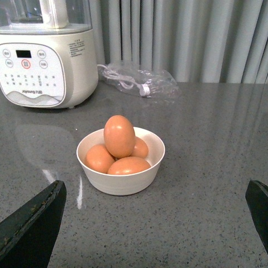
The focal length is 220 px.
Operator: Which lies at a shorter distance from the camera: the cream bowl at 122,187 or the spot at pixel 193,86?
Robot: That's the cream bowl at 122,187.
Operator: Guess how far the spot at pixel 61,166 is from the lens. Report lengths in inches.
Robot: It's roughly 13.4 inches from the lens.
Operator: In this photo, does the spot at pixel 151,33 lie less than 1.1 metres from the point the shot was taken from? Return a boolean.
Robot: true
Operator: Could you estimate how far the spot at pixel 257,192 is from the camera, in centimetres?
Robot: Roughly 9.3 centimetres from the viewpoint.
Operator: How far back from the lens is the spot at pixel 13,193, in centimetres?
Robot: The camera is 29.3 centimetres from the spot at pixel 13,193.
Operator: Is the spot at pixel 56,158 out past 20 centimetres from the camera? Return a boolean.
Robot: true
